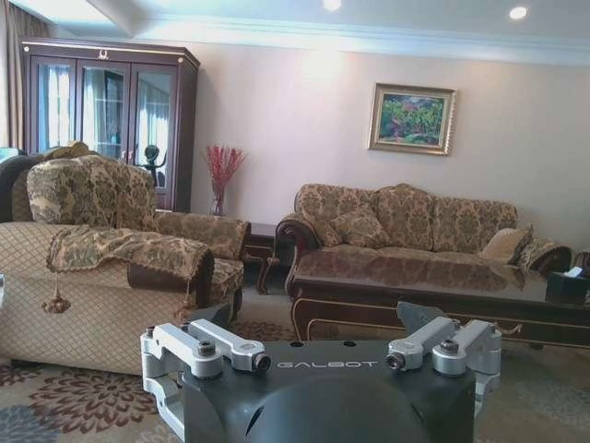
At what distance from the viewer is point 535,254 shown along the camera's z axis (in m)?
2.78

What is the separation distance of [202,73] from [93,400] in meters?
3.19

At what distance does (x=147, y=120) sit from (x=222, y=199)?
1023 mm

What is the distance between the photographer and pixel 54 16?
3374 millimetres

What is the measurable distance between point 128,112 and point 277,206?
1.67 meters

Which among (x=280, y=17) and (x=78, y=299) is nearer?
(x=78, y=299)

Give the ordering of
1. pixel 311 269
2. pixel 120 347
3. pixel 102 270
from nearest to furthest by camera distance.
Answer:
pixel 102 270 < pixel 120 347 < pixel 311 269

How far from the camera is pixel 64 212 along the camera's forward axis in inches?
60.63

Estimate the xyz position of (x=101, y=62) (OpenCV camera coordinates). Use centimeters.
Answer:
(-180.4, -151.3, 331.2)

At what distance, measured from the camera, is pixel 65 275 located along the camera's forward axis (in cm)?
140.8

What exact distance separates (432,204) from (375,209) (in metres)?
0.55

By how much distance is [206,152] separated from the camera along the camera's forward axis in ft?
12.38

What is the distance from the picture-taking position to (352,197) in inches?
135.01

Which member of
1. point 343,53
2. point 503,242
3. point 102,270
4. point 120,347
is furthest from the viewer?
point 343,53

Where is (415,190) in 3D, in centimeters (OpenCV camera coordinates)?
(113.1, -34.7, 349.5)

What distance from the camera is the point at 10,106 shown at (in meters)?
3.36

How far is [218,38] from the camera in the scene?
364.8 cm

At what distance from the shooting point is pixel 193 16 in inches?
142.13

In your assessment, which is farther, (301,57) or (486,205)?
(301,57)

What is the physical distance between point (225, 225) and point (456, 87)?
2732 mm

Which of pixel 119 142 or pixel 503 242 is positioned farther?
pixel 119 142

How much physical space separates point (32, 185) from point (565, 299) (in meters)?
2.46

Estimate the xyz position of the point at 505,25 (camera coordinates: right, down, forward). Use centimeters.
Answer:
(187.4, -181.5, 325.1)
